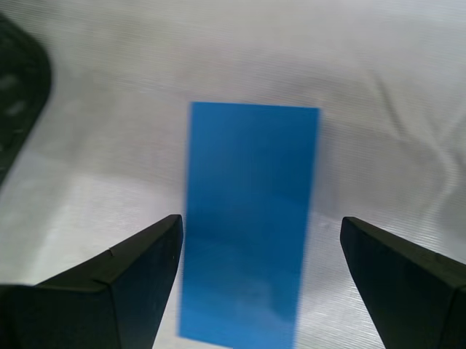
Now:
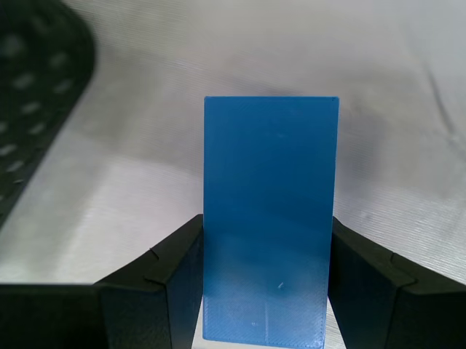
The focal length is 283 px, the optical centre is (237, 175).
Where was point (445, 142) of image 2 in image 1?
[399, 146]
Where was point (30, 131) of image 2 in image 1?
out of view
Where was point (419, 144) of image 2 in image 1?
[373, 149]
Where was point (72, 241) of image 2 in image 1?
[37, 264]
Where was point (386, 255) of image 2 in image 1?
on the gripper
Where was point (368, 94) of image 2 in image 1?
[319, 102]
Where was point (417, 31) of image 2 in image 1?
[361, 38]
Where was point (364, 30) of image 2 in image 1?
[310, 39]
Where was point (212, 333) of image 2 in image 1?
moved
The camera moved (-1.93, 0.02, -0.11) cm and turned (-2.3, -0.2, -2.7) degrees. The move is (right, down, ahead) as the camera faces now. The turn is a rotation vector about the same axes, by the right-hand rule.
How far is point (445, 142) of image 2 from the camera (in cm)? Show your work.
Same point in image 1: (399, 146)
Lens distortion: small
Without the rotation = (399, 146) rotated by (2.3, 0.2, 2.7) degrees = (402, 142)
Disparity in x = 402 − 445 = -43 px
Pixels from centre = 402 − 237 = 165 px
Depth = (focal length × move right − pixels from centre × move ahead) / disparity = (283 × (-1.93) − 165 × (-0.11)) / (-43) = (-546.19 − (-18.15)) / (-43) = -528.04 / (-43) = 12.3 cm
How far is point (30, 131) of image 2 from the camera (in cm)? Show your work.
Same point in image 1: out of view, so can't triangulate
Depth ≈ 13.0 cm
